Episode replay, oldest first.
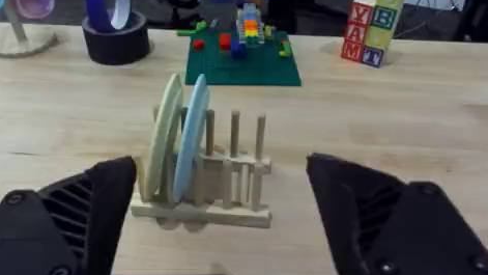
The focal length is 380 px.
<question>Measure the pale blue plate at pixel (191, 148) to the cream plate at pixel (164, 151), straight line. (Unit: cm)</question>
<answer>2.4</answer>
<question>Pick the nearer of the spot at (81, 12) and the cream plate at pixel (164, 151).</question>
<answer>cream plate at pixel (164, 151)</answer>
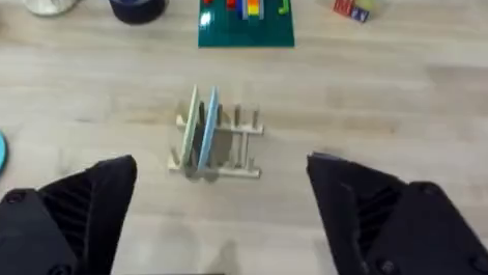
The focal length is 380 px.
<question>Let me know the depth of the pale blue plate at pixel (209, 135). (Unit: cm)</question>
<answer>44.5</answer>
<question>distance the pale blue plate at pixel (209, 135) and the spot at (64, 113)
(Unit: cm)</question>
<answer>26.5</answer>
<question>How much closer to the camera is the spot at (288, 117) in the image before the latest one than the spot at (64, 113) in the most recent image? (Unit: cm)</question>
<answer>8.9</answer>
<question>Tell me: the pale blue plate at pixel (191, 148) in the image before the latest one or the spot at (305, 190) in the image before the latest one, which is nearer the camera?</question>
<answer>pale blue plate at pixel (191, 148) in the image before the latest one</answer>
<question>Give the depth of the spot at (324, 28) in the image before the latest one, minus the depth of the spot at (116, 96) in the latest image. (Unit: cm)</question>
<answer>188.8</answer>
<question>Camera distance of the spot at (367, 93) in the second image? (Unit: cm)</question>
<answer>60.1</answer>
